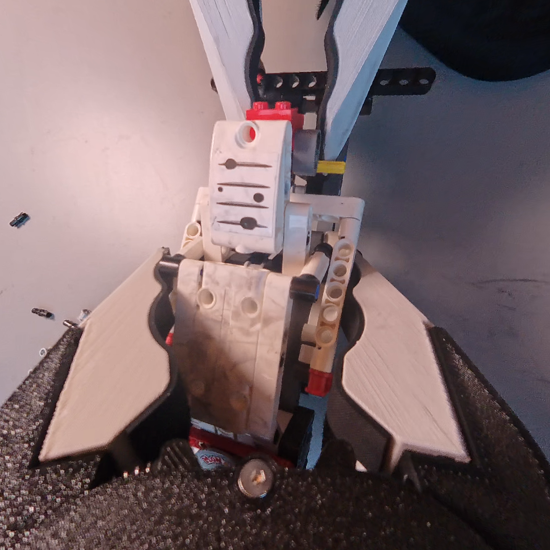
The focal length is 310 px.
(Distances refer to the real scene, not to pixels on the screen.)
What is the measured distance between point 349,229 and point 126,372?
8.6 centimetres

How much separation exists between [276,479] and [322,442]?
0.15 meters

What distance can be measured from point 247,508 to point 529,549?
4.4 centimetres

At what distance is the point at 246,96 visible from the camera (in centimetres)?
12.1

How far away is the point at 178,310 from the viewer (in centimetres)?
10.7

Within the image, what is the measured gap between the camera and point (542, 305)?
0.523ft

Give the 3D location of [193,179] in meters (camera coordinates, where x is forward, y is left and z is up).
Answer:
(0.217, 0.057, 0.067)

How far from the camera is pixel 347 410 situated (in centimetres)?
7.1

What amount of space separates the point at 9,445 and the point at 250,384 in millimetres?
61

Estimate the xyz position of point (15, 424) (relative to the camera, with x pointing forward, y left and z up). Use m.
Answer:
(0.061, 0.054, -0.031)

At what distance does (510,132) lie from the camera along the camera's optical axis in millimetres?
169

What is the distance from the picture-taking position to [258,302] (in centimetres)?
9.7

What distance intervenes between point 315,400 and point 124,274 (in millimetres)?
163

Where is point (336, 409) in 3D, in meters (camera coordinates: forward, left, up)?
(0.075, -0.015, -0.033)

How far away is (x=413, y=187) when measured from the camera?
180 millimetres

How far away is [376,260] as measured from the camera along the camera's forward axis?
182 mm

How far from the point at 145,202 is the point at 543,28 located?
0.24 meters

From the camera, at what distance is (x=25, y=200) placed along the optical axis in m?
0.26
